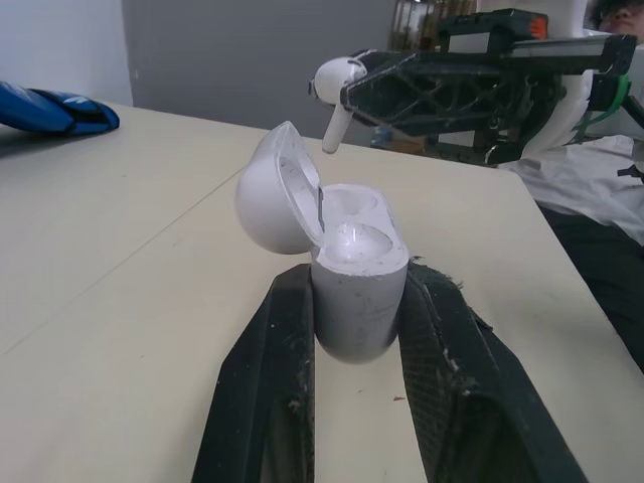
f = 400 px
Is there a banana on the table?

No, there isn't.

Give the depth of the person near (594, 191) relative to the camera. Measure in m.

roughly 1.037 m

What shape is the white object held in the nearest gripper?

It is a smooth, rounded shape with a curved flap standing open on one side.

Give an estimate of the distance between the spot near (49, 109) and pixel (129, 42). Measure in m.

roughly 0.382 m

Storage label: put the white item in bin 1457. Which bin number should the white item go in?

Bin 1457.

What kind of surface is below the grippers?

A pale, cream-coloured tabletop.

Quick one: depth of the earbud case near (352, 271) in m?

roughly 0.077 m

